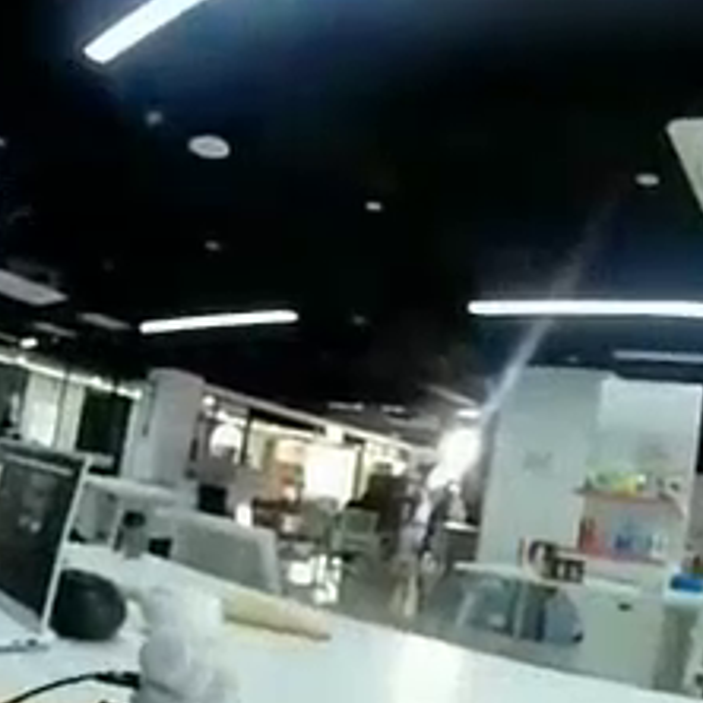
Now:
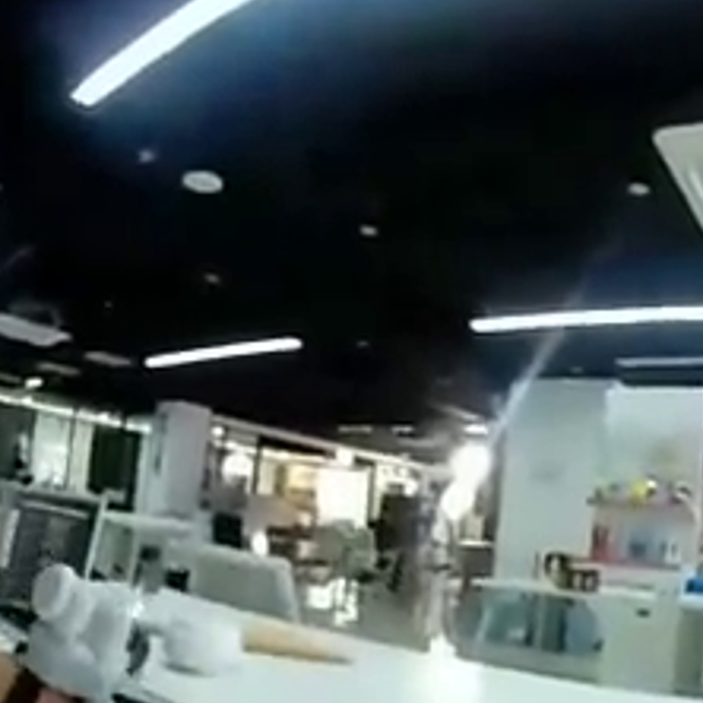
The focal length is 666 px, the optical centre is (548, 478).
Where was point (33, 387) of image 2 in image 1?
[27, 347]
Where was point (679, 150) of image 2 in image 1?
[691, 142]
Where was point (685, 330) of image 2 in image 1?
[684, 326]
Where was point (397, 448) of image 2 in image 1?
[387, 427]
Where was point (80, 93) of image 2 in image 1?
[92, 50]
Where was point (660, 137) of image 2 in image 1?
[673, 128]
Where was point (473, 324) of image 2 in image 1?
[471, 307]
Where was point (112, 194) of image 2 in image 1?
[117, 155]
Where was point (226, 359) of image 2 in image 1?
[221, 328]
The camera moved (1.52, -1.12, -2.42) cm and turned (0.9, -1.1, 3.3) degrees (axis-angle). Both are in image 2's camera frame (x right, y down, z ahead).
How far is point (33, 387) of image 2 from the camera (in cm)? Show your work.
In image 1: (27, 347)
Lens distortion: too large to triangulate
Estimated depth ≈ 458.0 cm
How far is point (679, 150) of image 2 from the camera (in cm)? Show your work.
In image 1: (691, 142)
Lens distortion: too large to triangulate
Estimated depth ≈ 247.6 cm
